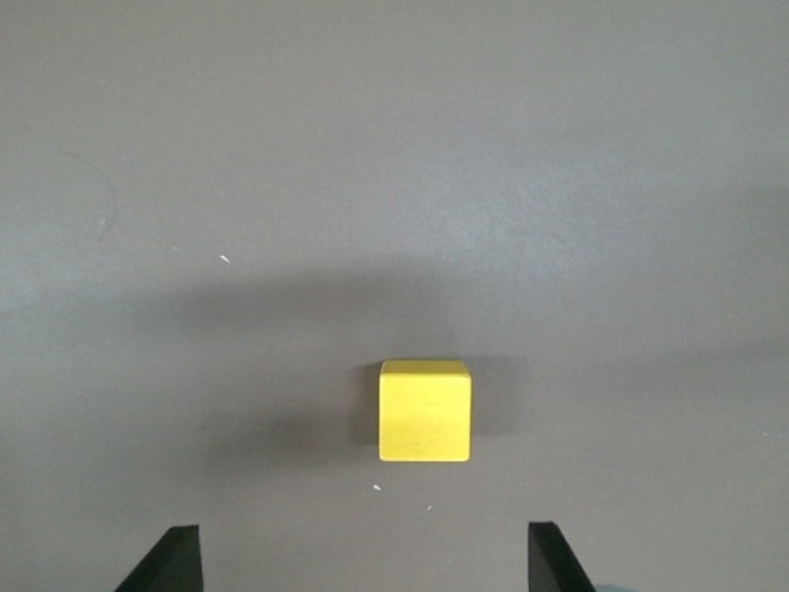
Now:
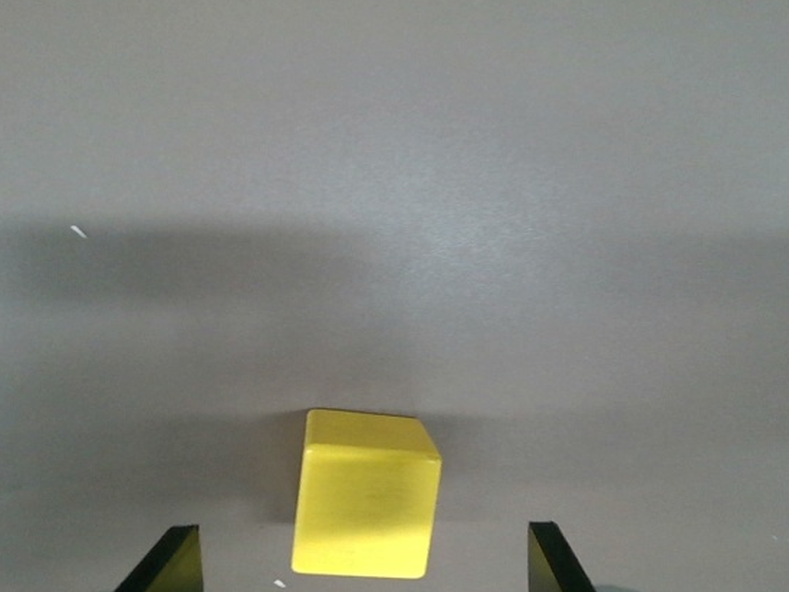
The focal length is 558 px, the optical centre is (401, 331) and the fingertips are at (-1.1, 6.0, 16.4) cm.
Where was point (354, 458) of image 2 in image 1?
[412, 380]
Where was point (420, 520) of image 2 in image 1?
[461, 419]
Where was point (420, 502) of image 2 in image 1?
[459, 406]
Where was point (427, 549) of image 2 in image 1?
[469, 438]
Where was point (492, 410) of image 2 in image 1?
[514, 351]
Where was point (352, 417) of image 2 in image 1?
[413, 361]
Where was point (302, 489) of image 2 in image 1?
[380, 404]
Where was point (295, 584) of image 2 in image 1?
[387, 486]
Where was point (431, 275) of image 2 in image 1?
[457, 258]
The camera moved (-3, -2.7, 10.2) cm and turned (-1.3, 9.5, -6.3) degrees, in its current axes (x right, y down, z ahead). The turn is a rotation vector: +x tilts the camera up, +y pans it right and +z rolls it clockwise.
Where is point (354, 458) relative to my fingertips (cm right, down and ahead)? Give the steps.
Match in image 1: (412, 380)
Lens distortion: small
With the camera's turn undone = (412, 380) rotated by (1.3, -9.5, 6.3) degrees = (314, 364)
Shift in y = 364 − 458 = -94 px
Pixels from centre = 364 − 331 = 33 px
Depth = (focal length × move down − pixels from centre × move ahead) / shift = (558 × (-2.7) − 33 × 10.2) / (-94) = (-1506.6 − 336.6) / (-94) = -1843.2 / (-94) = 19.6 cm
Right of the camera = (x − centre x) × depth / focal length = (354 − 401) × 19.6 / 558 = -1.7 cm
Down from the camera = (y − centre y) × depth / focal length = (458 − 331) × 19.6 / 558 = 4.5 cm
Offset = (right, down, depth) − fingertips = (-1.7, 4.5, 19.6) − (-1.1, 6.0, 16.4) = (-0.6, -1.5, 3.2) cm
Between the fingers? no
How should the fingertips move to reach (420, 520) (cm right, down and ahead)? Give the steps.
Match in image 1: (461, 419)
Lens distortion: small
With the camera's turn undone = (461, 419) rotated by (1.3, -9.5, 6.3) degrees = (359, 407)
Shift in y = 407 − 520 = -113 px
Pixels from centre = 407 − 331 = 76 px
Depth = (focal length × move down − pixels from centre × move ahead) / shift = (558 × (-2.7) − 76 × 10.2) / (-113) = (-1506.6 − 775.2) / (-113) = -2281.8 / (-113) = 20.2 cm
Right of the camera = (x − centre x) × depth / focal length = (420 − 401) × 20.2 / 558 = 0.7 cm
Down from the camera = (y − centre y) × depth / focal length = (520 − 331) × 20.2 / 558 = 6.8 cm
Offset = (right, down, depth) − fingertips = (0.7, 6.8, 20.2) − (-1.1, 6.0, 16.4) = (1.8, 0.8, 3.8) cm
Between the fingers? no
